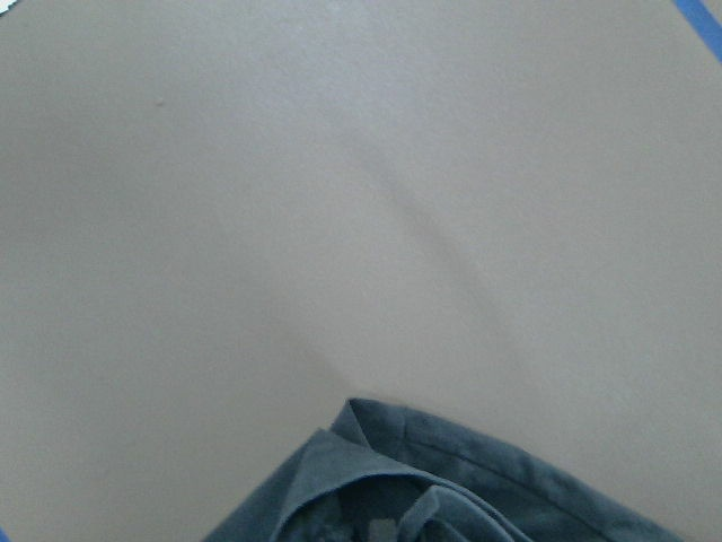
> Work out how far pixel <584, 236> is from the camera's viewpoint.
0.236 m
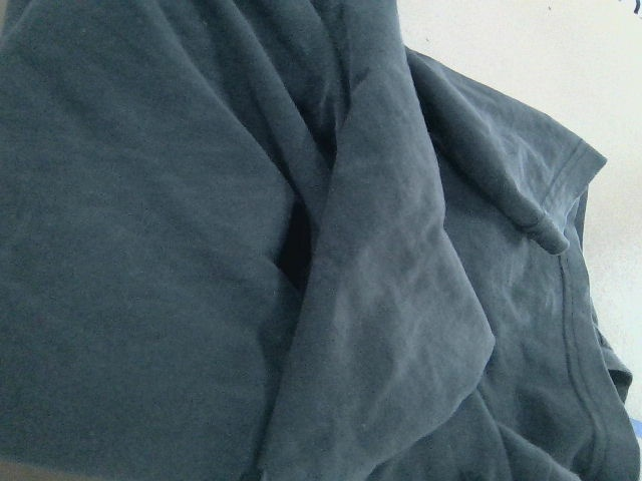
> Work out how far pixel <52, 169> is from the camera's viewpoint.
0.154 m
